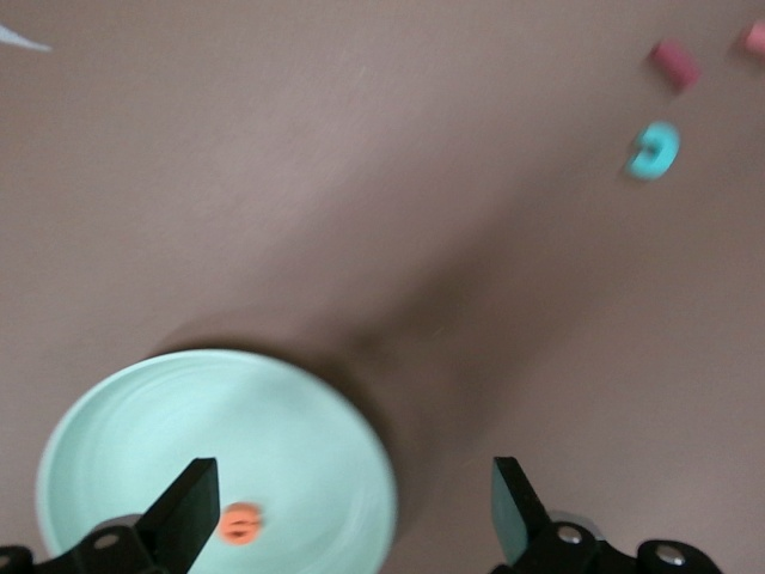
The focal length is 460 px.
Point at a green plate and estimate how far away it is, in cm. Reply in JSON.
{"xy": [299, 455], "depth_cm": 27.3}
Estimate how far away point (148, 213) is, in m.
0.247
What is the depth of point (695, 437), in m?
0.291
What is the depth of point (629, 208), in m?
0.260
